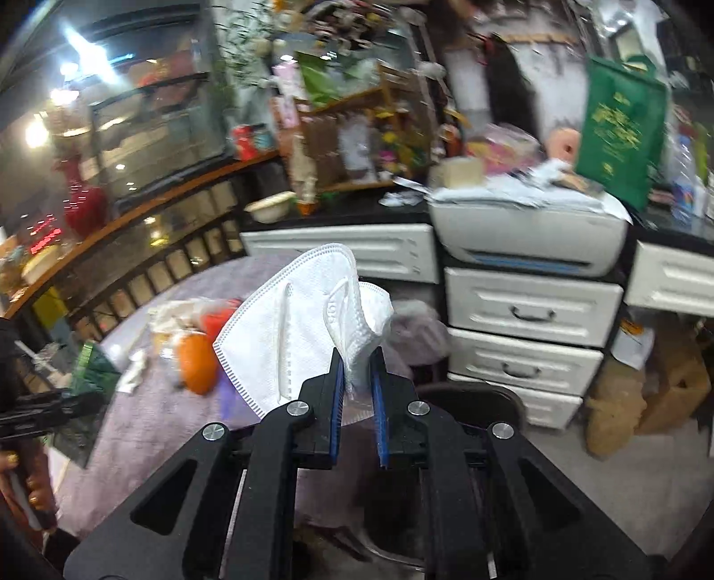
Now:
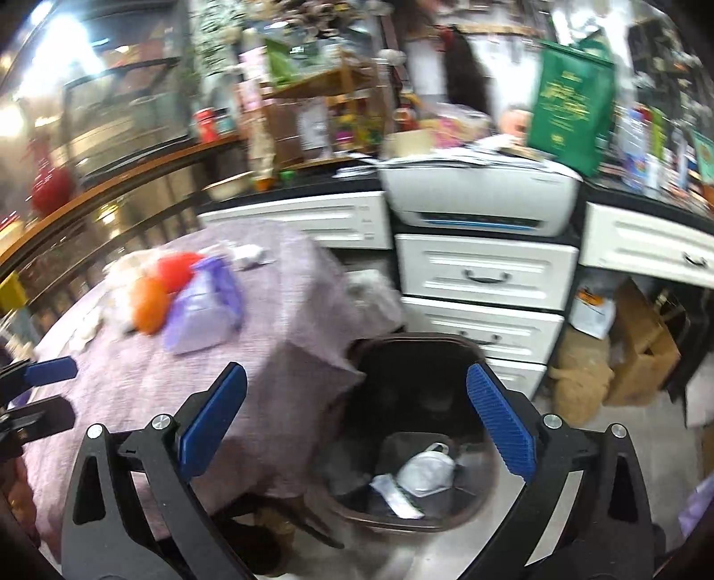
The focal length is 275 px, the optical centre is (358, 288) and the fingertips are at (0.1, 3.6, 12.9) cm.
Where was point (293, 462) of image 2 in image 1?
[337, 498]
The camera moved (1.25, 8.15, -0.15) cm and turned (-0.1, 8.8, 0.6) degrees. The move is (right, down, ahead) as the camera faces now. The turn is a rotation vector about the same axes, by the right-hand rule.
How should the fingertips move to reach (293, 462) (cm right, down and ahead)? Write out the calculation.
Match in image 1: (337, 498)
Lens distortion: too large to triangulate
Depth ≈ 24.6 cm
Right of the camera ≈ -6.9 cm
Down from the camera ≈ 18.6 cm
Offset = (right, down, depth) − fingertips = (-6.9, 18.6, 24.6) − (0.1, 3.6, 12.9) = (-7.0, 15.0, 11.7) cm
Between the fingers? no
